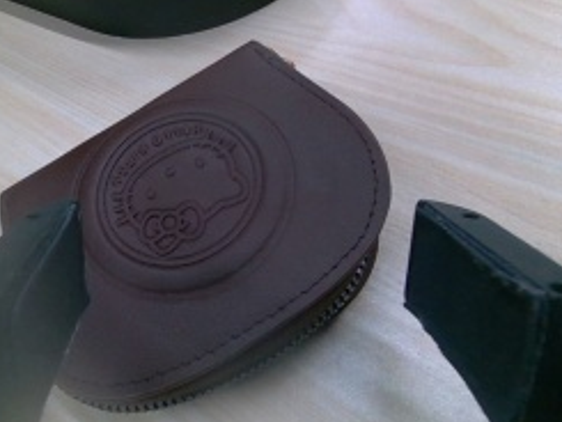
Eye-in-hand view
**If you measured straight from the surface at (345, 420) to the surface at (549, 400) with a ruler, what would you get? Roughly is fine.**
Estimated: 7 centimeters.

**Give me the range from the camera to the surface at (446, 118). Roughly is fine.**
18 centimeters, roughly.

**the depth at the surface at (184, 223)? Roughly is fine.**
Depth: 13 centimeters.

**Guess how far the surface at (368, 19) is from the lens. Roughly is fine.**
Its depth is about 21 centimeters.

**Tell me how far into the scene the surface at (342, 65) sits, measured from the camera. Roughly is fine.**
About 20 centimeters from the camera.

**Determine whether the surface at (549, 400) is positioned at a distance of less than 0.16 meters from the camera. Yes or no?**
yes

